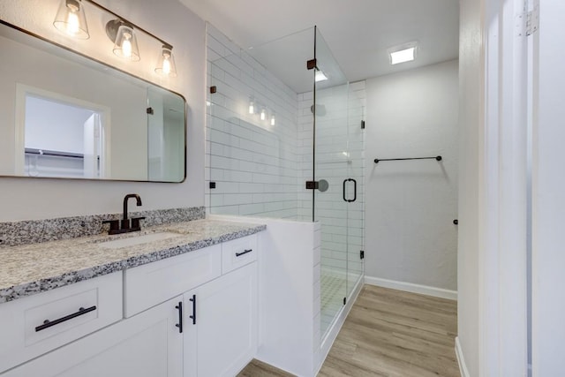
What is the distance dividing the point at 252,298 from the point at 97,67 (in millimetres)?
1588

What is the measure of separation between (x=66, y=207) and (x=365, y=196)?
106 inches

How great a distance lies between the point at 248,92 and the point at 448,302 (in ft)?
9.53

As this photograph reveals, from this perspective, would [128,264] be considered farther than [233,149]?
No

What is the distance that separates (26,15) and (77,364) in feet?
4.72

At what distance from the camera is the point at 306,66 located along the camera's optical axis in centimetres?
202

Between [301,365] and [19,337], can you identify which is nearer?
[19,337]

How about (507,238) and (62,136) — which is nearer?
(507,238)

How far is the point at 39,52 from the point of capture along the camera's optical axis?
1.08m

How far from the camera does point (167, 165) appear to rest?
1620 mm

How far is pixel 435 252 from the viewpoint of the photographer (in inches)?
98.7

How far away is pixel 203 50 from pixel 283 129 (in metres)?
1.21

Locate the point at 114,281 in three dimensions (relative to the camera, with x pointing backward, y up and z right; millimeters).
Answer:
(-828, -323, -587)

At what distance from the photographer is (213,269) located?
1.23 meters

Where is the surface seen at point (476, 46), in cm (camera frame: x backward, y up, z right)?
(-115, 69, 94)

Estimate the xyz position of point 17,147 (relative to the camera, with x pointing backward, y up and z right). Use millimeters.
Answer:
(-1021, 179, -1142)

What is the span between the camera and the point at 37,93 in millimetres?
1077

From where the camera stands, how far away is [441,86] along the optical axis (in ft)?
8.14

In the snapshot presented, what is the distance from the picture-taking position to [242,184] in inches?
89.5

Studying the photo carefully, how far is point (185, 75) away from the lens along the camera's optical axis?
1.75 m

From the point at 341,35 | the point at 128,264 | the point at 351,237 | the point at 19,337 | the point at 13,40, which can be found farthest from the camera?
the point at 351,237

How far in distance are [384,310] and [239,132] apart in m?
2.18

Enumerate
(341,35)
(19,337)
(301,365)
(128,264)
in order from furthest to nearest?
1. (341,35)
2. (301,365)
3. (128,264)
4. (19,337)
